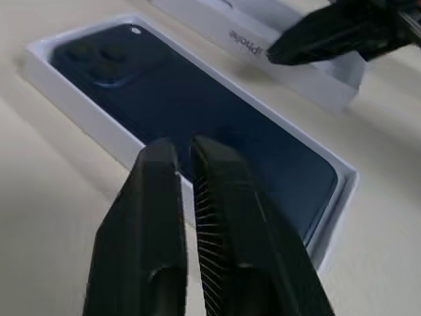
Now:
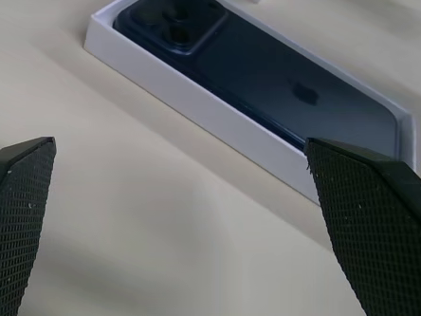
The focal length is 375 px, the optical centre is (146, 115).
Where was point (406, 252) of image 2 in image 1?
on the gripper
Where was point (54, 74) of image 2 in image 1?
hidden
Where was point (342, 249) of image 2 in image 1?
on the gripper
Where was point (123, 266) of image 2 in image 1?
out of view
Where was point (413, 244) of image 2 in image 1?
on the gripper
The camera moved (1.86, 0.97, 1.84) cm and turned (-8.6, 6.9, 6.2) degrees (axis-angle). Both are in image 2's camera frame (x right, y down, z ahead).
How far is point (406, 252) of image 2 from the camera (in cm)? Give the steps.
Same point in image 1: it moves with the camera, so can't triangulate
Depth ≈ 6.2 cm
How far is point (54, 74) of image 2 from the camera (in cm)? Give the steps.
Same point in image 1: hidden, so can't triangulate
Depth ≈ 17.2 cm
